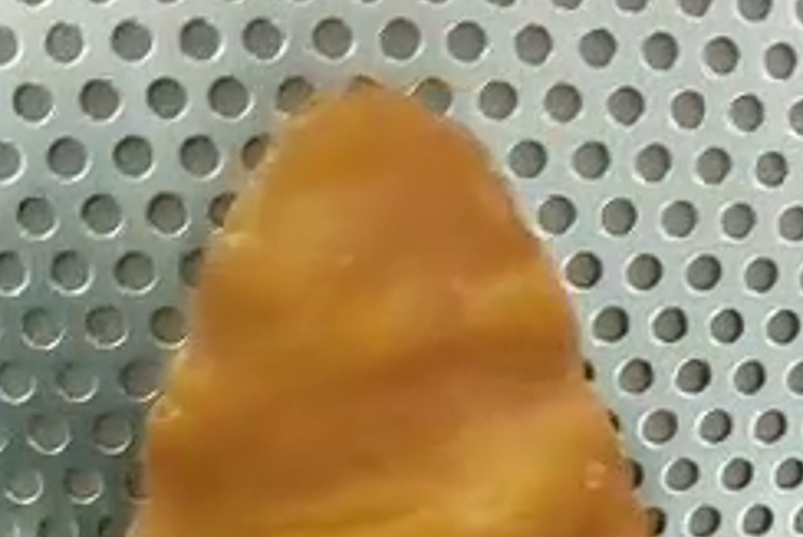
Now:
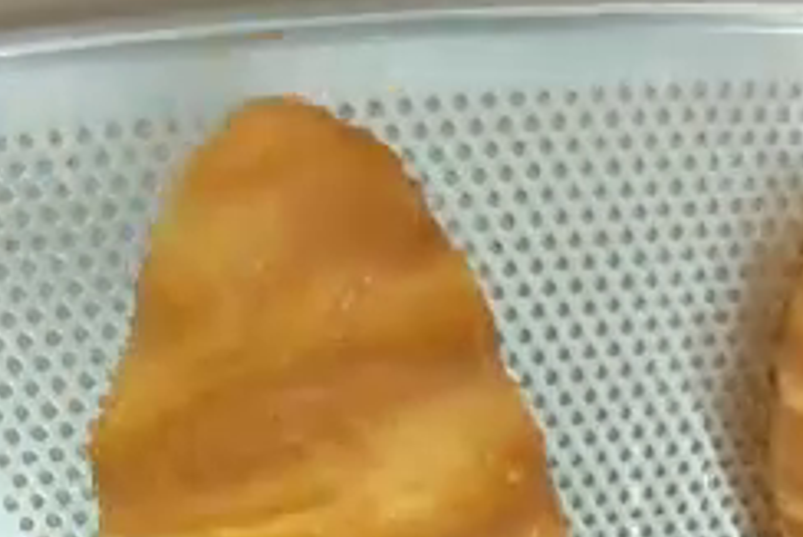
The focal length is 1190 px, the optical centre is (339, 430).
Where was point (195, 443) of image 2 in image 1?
moved
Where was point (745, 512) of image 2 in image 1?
out of view
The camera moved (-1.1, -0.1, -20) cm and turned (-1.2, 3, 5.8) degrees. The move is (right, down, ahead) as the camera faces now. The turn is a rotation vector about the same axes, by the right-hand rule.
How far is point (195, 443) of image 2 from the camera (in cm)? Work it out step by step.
In image 1: it moved, so can't triangulate
Depth ≈ 11.7 cm
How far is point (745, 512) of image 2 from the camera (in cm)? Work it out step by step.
In image 1: out of view, so can't triangulate
Depth ≈ 38.3 cm
